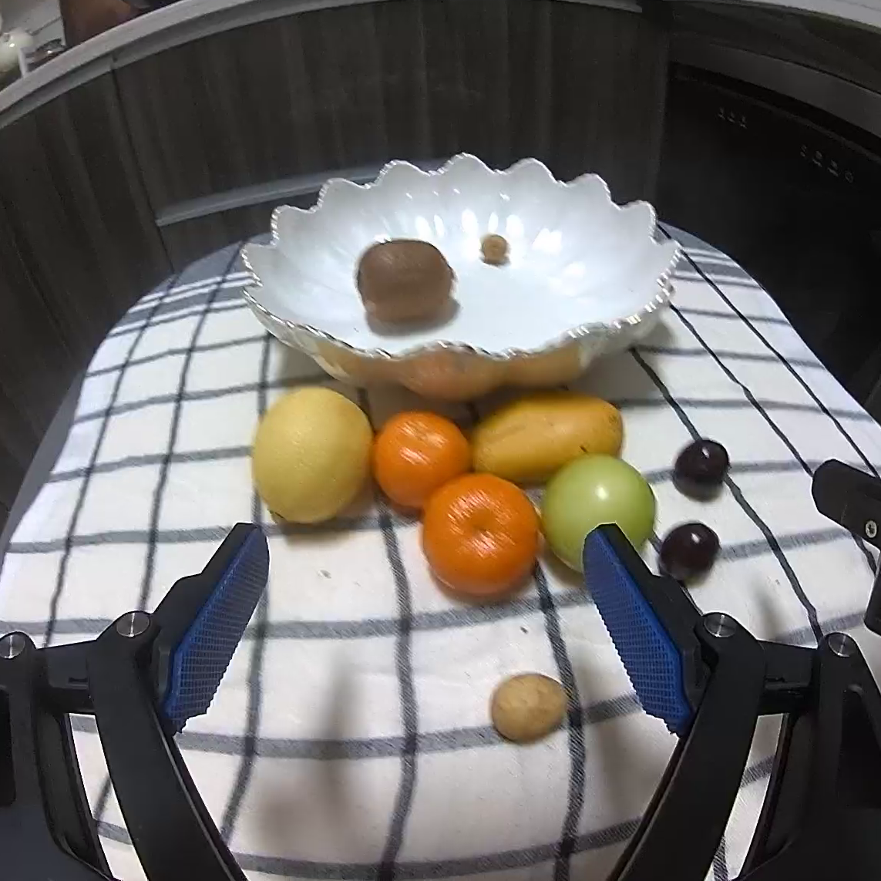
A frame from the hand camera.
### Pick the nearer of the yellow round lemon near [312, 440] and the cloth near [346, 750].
The cloth.

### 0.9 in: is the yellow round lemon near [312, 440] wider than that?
Yes.

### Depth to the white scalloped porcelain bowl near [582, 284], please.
Roughly 13.1 in.

